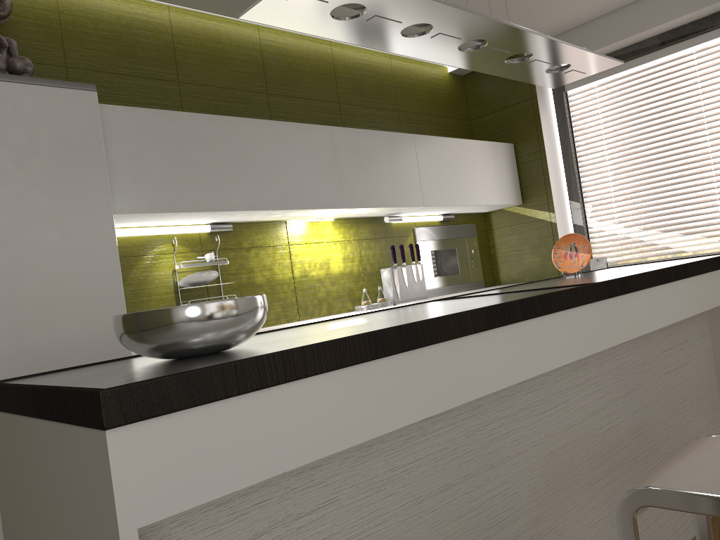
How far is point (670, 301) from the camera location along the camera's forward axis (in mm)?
2185

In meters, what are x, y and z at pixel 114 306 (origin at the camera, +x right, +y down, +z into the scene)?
(-0.87, 0.13, 2.21)

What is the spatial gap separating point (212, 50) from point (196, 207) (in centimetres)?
101

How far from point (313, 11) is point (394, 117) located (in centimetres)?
239

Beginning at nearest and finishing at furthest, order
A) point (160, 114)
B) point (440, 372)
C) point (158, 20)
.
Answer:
1. point (440, 372)
2. point (160, 114)
3. point (158, 20)

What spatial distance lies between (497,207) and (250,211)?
207 centimetres

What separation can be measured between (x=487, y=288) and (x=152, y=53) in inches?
100.0

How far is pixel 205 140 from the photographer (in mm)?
2697

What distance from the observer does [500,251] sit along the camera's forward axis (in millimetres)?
4543

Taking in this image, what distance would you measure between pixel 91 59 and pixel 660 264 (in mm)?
2650

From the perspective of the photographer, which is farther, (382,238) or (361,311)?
(382,238)

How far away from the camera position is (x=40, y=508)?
1088mm

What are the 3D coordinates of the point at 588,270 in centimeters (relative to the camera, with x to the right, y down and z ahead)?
(155, 0, 424)

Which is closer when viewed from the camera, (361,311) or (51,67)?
(51,67)

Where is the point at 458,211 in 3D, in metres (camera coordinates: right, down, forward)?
(0.68, -0.40, 4.26)

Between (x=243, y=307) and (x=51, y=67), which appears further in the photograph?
(x=51, y=67)

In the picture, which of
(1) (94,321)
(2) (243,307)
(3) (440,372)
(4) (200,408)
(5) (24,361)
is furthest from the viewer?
(1) (94,321)

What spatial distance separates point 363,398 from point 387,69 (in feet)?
10.8

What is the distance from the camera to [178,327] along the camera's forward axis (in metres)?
1.15

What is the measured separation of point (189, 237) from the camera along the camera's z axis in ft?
9.71

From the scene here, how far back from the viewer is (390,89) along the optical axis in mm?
4063

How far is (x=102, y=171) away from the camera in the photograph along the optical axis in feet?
7.35

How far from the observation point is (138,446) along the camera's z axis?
0.86 m
